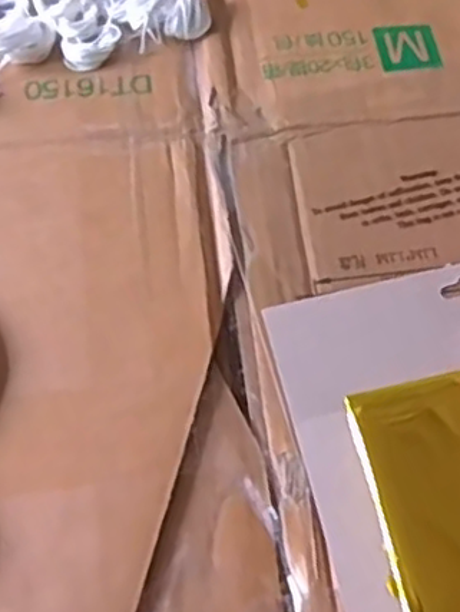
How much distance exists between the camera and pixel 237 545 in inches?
13.56

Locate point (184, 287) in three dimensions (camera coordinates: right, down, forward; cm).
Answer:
(-2.0, -0.9, 38.8)

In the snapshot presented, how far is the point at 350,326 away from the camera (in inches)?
24.81

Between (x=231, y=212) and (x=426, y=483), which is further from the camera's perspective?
(x=231, y=212)

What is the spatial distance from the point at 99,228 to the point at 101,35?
4.50 inches

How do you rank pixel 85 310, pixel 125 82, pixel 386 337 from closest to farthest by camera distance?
pixel 85 310 → pixel 125 82 → pixel 386 337

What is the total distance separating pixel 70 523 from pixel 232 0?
29.2 centimetres

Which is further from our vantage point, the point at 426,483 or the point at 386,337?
the point at 386,337

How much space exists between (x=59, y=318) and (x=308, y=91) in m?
0.171

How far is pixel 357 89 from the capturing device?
0.427m

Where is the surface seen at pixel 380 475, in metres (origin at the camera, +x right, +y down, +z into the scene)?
(0.061, 0.067, 0.338)

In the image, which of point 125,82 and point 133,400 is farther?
point 125,82

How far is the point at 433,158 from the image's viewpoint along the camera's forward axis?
16.23 inches

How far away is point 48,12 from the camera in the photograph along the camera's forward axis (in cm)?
45.0

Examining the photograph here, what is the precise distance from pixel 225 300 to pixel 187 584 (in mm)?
121

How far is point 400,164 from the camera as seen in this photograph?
412 millimetres

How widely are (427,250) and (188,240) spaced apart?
0.114 m

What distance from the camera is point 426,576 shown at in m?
0.322

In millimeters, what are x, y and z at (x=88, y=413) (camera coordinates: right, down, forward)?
(-59, 44, 365)

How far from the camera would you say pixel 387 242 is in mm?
394

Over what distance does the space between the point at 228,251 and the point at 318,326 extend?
0.808 ft

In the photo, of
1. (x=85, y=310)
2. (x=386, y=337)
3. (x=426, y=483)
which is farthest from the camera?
(x=386, y=337)

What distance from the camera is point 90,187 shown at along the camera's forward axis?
41.1 cm
